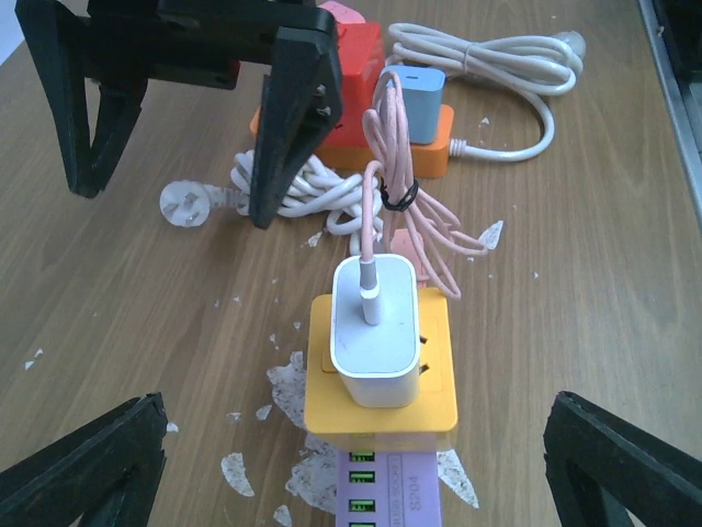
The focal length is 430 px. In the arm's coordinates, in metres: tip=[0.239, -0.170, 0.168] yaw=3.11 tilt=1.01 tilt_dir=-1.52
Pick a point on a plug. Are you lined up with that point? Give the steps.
Plug: at (374, 357)
Where the gripper would land if it went straight down: (390, 482)
Offset right in the picture ≈ 0.003 m
Offset up in the picture ≈ 0.024 m
Picture right, in the arm's axes = (cos(yaw), sin(yaw)) = (cos(3.11), sin(3.11)) = (-1.000, 0.032)
Picture up, in the arm's axes = (-sin(yaw), cos(yaw)) = (-0.032, -1.000)
Move = offset right × picture right + offset up × picture up = 0.003 × (-1.000, 0.032) + 0.024 × (-0.032, -1.000) = (-0.004, -0.024) m
New position = tip + move = (0.239, -0.170) + (-0.004, -0.024) = (0.235, -0.194) m
Length of the move = √((-0.004)² + (-0.024)²) = 0.024 m
Lined up (within 0.02 m)? 0.024 ≥ 0.02, so no
